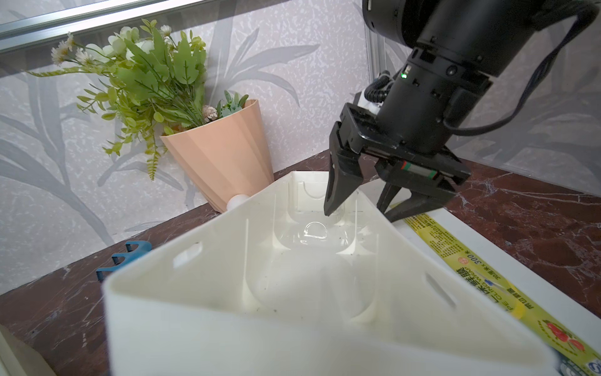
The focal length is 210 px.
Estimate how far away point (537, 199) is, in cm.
28.1
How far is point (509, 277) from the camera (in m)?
0.20
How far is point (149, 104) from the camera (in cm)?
36.7
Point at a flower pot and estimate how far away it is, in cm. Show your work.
Location: (220, 152)
Endpoints: (188, 175), (266, 142)
Apparent span = sqrt((266 - 188)^2 + (175 - 142)^2) = 85 px
True span: about 16.2 cm
Depth = focal length * true span / apparent span = 210 * 16.2 / 85 = 40.0 cm
